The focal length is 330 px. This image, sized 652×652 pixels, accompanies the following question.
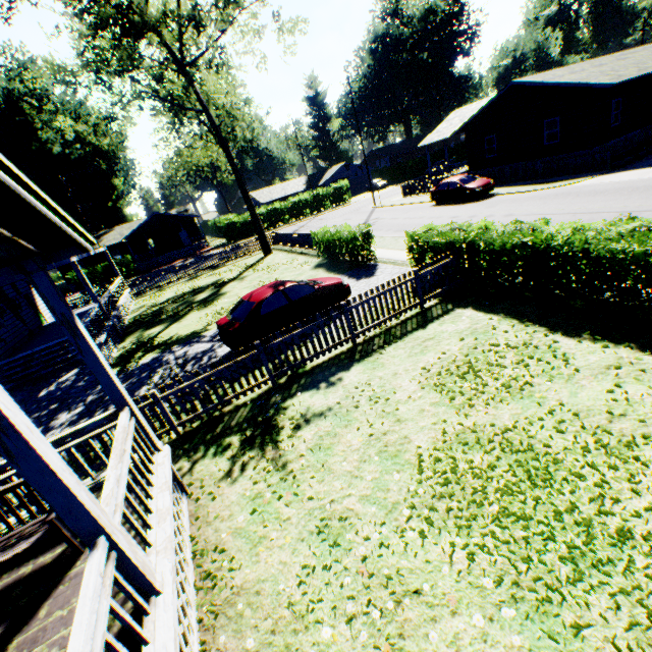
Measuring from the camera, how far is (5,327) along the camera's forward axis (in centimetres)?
1705

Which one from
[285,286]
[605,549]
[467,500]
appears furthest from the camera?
[285,286]

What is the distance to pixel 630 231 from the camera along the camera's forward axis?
673cm

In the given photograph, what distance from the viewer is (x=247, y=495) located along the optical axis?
18.2 ft

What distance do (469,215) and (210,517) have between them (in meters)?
20.1

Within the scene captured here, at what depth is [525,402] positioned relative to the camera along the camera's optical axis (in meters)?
5.64

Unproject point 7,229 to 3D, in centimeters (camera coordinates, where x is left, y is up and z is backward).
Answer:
(366, 111, -374)

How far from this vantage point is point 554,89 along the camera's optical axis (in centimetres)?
2220

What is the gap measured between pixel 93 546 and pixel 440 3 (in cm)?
9267

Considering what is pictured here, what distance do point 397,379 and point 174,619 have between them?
211 inches

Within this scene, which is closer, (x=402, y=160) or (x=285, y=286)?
(x=285, y=286)

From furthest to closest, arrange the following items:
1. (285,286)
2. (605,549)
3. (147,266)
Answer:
1. (147,266)
2. (285,286)
3. (605,549)

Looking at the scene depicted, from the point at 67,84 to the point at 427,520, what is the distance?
1106 inches

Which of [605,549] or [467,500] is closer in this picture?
[605,549]

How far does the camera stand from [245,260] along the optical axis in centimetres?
2844

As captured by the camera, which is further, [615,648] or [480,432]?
[480,432]

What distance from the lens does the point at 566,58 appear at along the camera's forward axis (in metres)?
79.9

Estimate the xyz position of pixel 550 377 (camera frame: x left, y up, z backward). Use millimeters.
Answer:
(-4132, -946, -5996)

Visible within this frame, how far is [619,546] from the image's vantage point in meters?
3.48

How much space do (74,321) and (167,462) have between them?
8.29 ft

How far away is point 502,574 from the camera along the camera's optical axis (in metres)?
3.59

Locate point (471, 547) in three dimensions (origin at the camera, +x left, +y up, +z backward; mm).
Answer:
(-1698, -2591, -3812)

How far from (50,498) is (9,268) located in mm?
3539
